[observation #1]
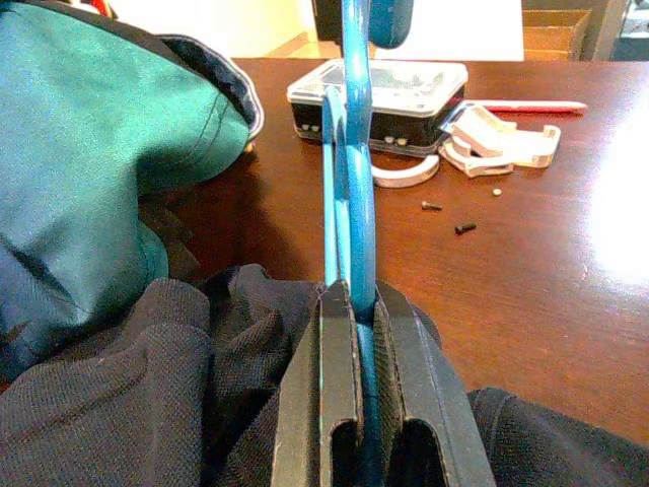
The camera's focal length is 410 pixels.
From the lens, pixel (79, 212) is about 145 millimetres away.
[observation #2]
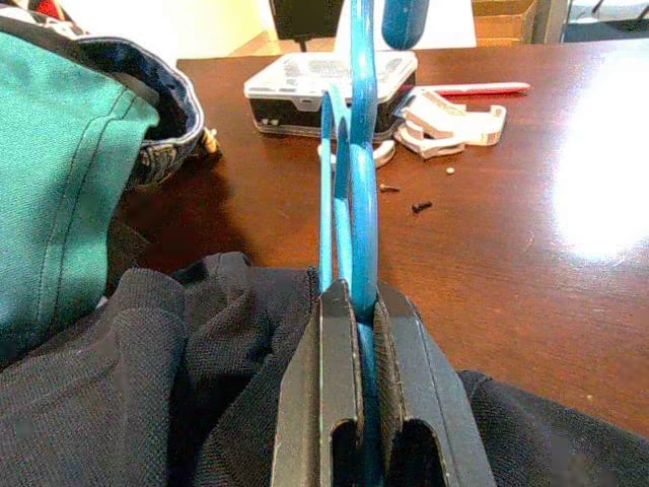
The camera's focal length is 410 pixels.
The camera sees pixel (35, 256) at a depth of 150 millimetres.
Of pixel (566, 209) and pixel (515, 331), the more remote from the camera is pixel (566, 209).
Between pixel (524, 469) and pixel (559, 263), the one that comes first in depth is pixel (524, 469).
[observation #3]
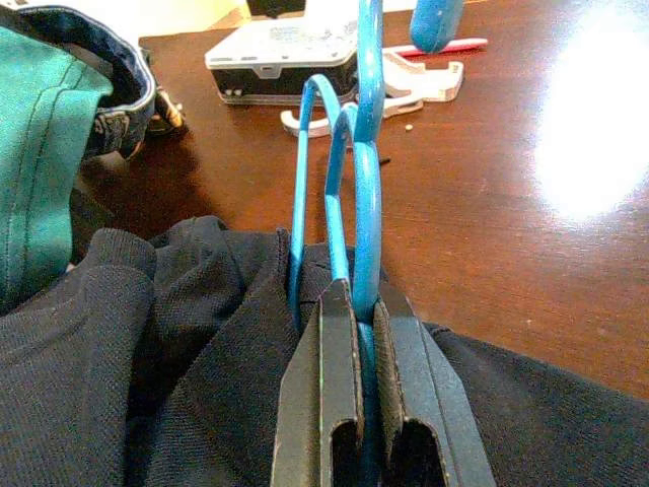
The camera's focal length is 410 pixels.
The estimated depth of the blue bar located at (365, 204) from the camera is 93 millimetres.
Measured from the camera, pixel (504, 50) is 397 millimetres away.
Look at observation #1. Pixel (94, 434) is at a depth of 106 millimetres.
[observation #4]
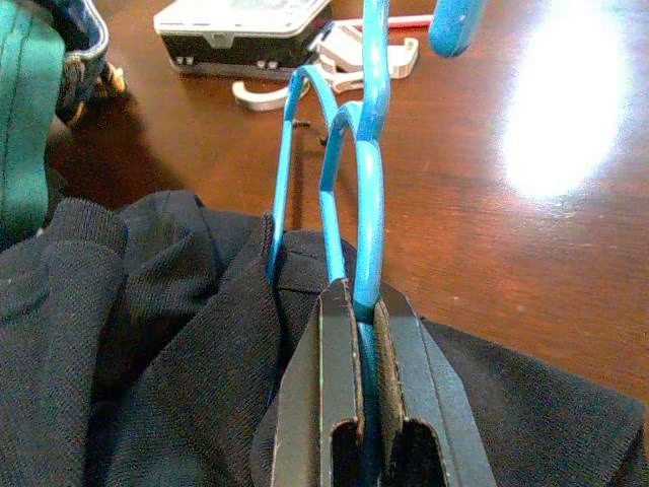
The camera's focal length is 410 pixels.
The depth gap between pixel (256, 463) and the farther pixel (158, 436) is 24 millimetres.
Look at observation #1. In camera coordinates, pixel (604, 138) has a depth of 346 millimetres.
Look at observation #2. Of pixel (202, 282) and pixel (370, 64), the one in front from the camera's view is pixel (370, 64).
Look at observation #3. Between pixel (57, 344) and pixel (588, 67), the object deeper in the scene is pixel (588, 67).
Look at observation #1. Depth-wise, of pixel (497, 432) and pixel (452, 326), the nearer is pixel (497, 432).
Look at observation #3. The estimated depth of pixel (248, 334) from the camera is 138 millimetres.
